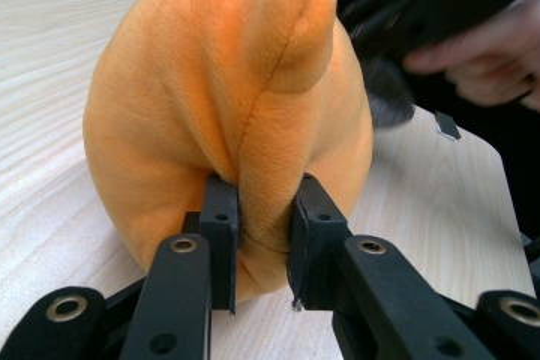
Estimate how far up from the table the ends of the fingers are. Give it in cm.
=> 6.4
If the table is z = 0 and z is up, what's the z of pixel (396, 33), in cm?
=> 10.3
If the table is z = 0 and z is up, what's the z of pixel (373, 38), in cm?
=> 9.5
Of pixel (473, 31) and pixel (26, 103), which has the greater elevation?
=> pixel (473, 31)
